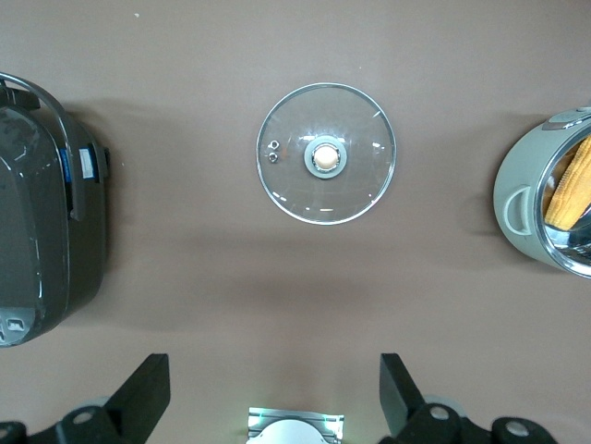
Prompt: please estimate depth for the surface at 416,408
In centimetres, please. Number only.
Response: 11.3

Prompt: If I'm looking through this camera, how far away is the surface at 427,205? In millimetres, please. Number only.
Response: 633

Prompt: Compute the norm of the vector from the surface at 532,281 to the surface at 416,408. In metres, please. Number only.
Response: 0.674

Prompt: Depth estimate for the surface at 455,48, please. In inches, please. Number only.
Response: 22.7

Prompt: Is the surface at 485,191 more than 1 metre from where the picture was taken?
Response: No.

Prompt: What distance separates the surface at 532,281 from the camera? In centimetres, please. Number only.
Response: 65.8

